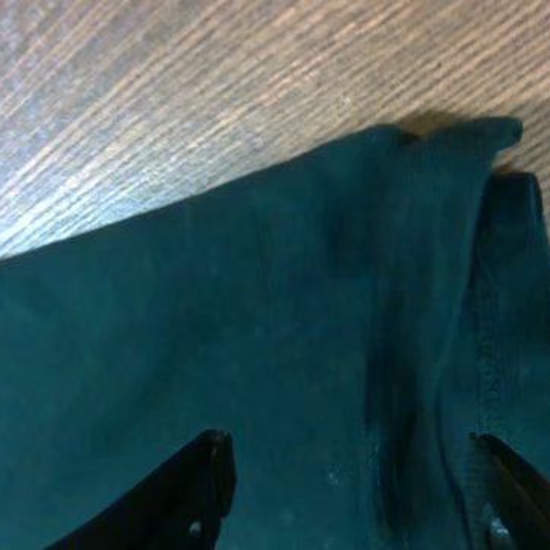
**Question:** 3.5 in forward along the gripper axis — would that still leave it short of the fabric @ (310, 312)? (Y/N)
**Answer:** N

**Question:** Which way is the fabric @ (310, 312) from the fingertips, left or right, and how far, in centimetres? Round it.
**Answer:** left 1 cm

